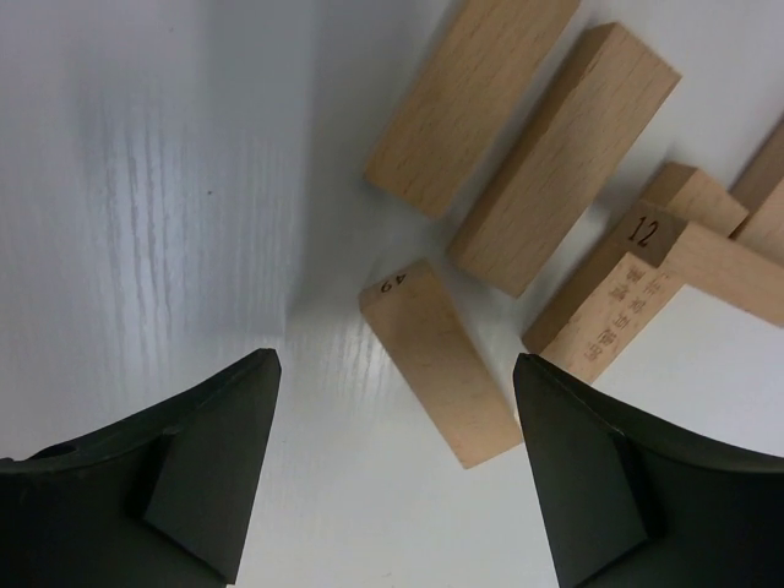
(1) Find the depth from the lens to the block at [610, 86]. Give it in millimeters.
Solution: 127 millimeters
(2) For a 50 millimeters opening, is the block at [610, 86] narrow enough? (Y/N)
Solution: Y
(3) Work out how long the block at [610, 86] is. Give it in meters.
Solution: 0.075 meters
